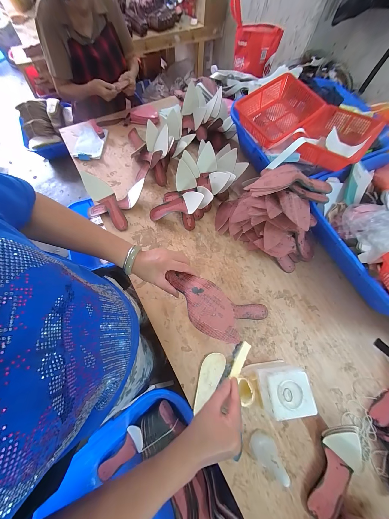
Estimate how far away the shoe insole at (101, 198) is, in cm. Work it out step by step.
Opposite edges: (80, 171), (125, 230)
Real span: about 30.7 cm
Span in pixels = sqrt((125 - 80)^2 + (230 - 171)^2) = 74 px
Focal length: about 180 px
Distance = focal length * real span / span in pixels = 180 * 30.7 / 74 = 74.7 cm
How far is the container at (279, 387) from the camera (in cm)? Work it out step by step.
Opposite edges: (241, 375), (307, 375)
Real span: about 18.6 cm
Span in pixels = 307 - 241 = 66 px
Distance = focal length * real span / span in pixels = 180 * 18.6 / 66 = 50.7 cm
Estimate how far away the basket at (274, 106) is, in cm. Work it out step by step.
Opposite edges: (247, 132), (307, 86)
Real span: about 31.5 cm
Span in pixels = sqrt((307 - 247)^2 + (132 - 86)^2) = 76 px
Distance = focal length * real span / span in pixels = 180 * 31.5 / 76 = 74.6 cm
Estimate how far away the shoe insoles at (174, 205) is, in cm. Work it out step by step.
Opposite edges: (152, 220), (203, 195)
Real span: about 22.7 cm
Span in pixels = sqrt((203 - 152)^2 + (220 - 195)^2) = 57 px
Distance = focal length * real span / span in pixels = 180 * 22.7 / 57 = 71.7 cm
